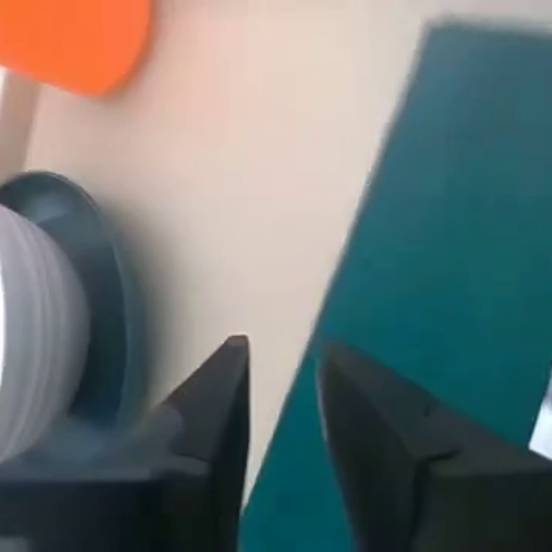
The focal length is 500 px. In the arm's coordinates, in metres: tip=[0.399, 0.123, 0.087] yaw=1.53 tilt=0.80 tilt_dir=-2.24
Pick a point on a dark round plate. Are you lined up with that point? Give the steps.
Dark round plate: pixel (42, 197)
Where the gripper would land, going straight down: (434, 339)
Gap right in the image ~ -0.222 m
Gap up in the image ~ 0.078 m
Image right, in the arm's axes = (cos(yaw), sin(yaw)) = (cos(1.53), sin(1.53)) = (0.041, 0.999)
Image up, in the arm's axes = (-sin(yaw), cos(yaw)) = (-0.999, 0.041)
Move = gap right * image right + gap up * image up = -0.222 * (0.041, 0.999) + 0.078 * (-0.999, 0.041) = (-0.087, -0.219) m
Target = tip + move = (0.399, 0.123) + (-0.087, -0.219) = (0.312, -0.096) m
Length of the move = sqrt((-0.087)**2 + (-0.219)**2) = 0.236 m
Lined up (within 0.02 m)? 0.236 >= 0.02, so no
